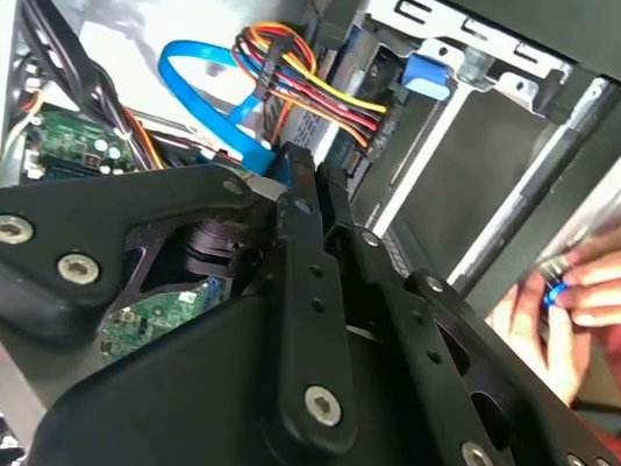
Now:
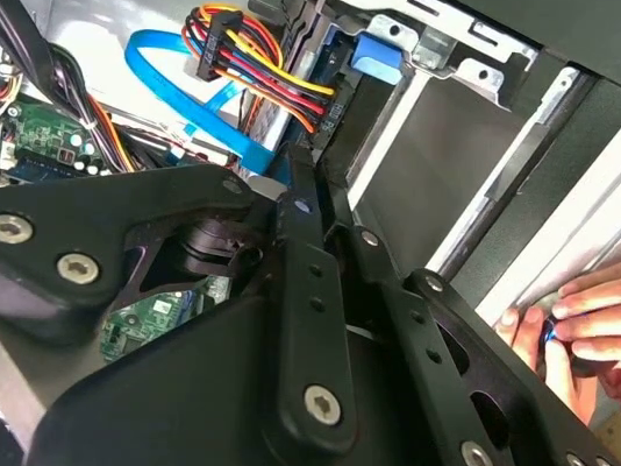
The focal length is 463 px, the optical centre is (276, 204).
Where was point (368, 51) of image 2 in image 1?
[418, 71]
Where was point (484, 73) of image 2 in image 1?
[520, 85]
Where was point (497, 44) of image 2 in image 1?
[537, 62]
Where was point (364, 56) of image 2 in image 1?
[416, 77]
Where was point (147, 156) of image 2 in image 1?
[179, 160]
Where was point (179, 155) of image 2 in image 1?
[210, 157]
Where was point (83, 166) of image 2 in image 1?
[109, 169]
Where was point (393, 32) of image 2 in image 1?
[442, 53]
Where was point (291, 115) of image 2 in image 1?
[341, 129]
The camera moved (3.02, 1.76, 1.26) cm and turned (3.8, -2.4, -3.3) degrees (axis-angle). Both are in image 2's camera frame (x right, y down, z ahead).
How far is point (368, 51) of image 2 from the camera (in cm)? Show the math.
Match in image 1: (418, 71)
Lens distortion: small
With the camera's turn undone = (418, 71) rotated by (-3.8, 2.4, 3.3) degrees = (444, 111)
Parallax in x = 444 - 368 = 76 px
Pixels from centre = 444 - 276 = 168 px
Depth = (focal length * move right - pixels from centre * move ahead) / parallax = (463 * 3.02 - 168 * 1.26) / 76 = (1398.26 - 211.68) / 76 = 1186.58 / 76 = 15.6 cm
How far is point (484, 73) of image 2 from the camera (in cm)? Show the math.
Match in image 1: (520, 85)
Lens distortion: small
With the camera's turn undone = (520, 85) rotated by (-3.8, 2.4, 3.3) degrees = (547, 130)
Parallax in x = 547 - 484 = 63 px
Pixels from centre = 547 - 276 = 271 px
Depth = (focal length * move right - pixels from centre * move ahead) / parallax = (463 * 3.02 - 271 * 1.26) / 63 = (1398.26 - 341.46) / 63 = 1056.8 / 63 = 16.8 cm
